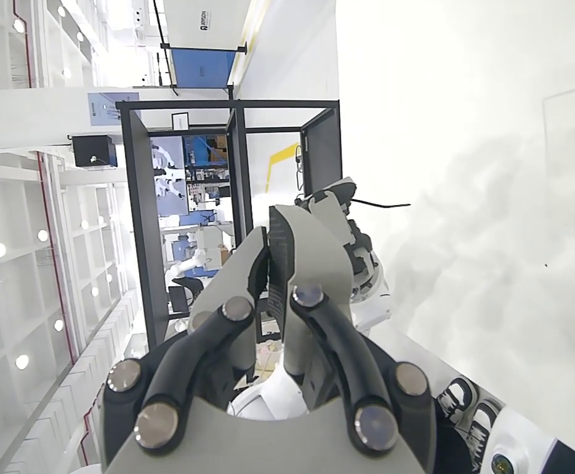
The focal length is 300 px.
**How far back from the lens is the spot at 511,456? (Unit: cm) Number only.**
52.7

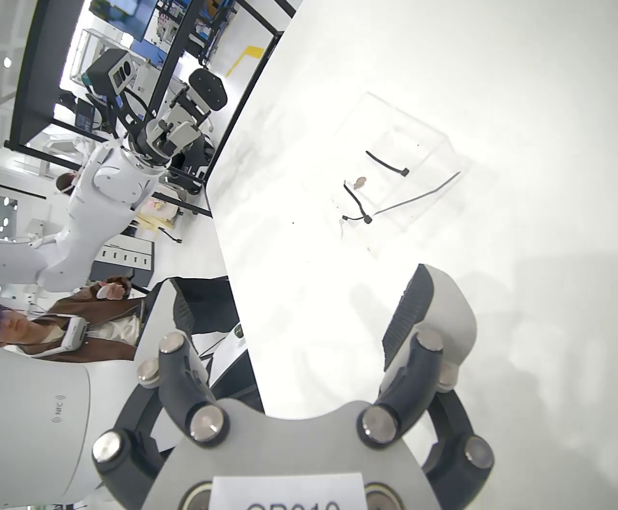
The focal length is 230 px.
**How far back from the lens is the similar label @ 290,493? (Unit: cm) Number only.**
4.2

